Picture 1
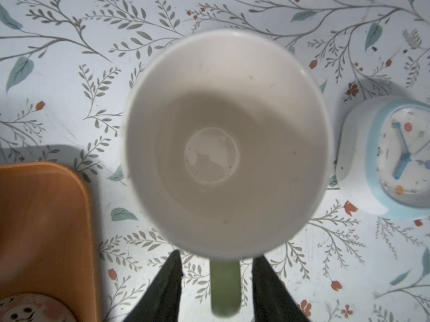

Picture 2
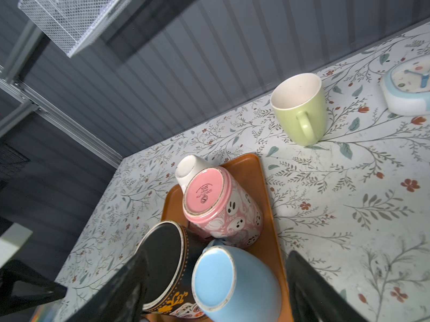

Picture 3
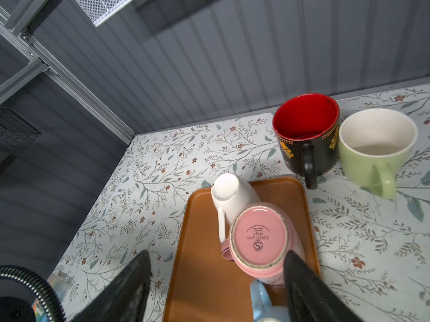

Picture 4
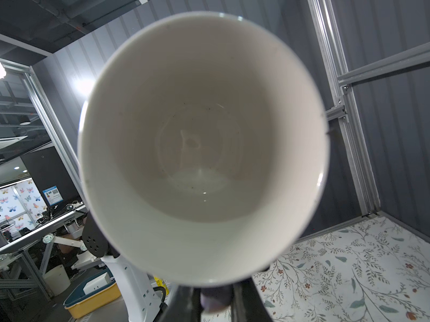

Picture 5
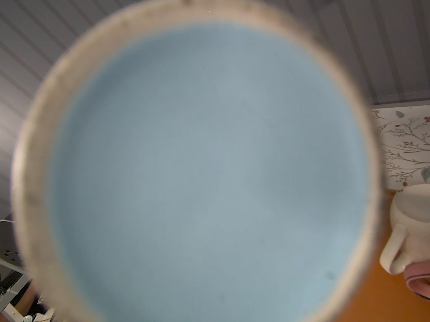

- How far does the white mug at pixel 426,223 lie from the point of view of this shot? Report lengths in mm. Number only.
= 200
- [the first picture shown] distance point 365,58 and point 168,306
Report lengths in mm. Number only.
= 263
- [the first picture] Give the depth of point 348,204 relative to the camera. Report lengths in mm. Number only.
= 184
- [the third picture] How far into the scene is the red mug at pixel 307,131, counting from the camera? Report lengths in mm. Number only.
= 380
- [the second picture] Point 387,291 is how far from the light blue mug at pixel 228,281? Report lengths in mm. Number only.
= 171
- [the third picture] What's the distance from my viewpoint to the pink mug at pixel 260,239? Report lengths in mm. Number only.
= 228
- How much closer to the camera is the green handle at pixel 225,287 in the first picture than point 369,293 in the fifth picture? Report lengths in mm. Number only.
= 188
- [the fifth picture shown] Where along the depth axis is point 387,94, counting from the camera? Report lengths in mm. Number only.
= 469
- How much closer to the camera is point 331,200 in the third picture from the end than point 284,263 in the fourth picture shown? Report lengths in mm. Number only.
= 290
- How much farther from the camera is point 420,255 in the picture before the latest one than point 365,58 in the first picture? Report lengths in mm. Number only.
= 276
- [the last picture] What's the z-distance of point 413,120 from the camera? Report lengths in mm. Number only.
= 388
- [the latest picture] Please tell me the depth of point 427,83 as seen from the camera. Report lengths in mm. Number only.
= 397
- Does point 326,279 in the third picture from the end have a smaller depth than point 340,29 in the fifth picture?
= Yes
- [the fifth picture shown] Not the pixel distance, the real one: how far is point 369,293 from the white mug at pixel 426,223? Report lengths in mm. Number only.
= 136
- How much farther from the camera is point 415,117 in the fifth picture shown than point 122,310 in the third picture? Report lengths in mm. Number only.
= 320
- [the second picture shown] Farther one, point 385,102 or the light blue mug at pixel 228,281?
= point 385,102
